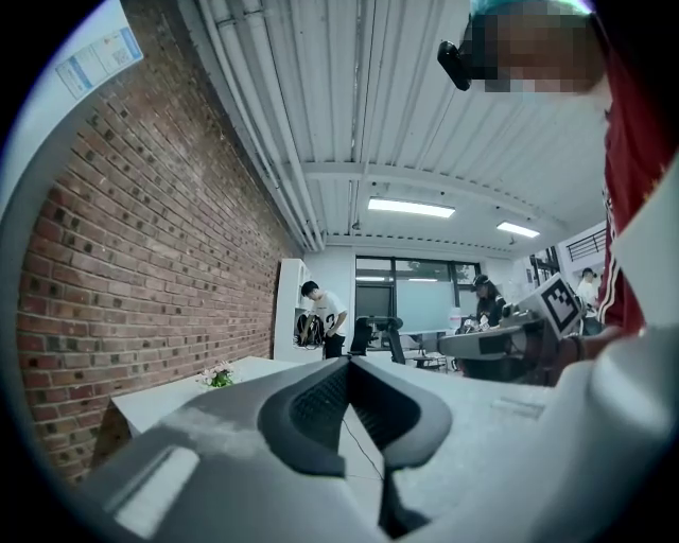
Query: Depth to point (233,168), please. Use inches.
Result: about 39.5in
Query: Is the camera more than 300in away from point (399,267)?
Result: no
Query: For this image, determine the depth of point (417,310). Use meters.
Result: about 3.366m
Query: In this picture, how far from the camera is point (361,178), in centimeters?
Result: about 165.0cm
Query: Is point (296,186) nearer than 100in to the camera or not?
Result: yes
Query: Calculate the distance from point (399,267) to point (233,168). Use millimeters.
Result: about 3485mm
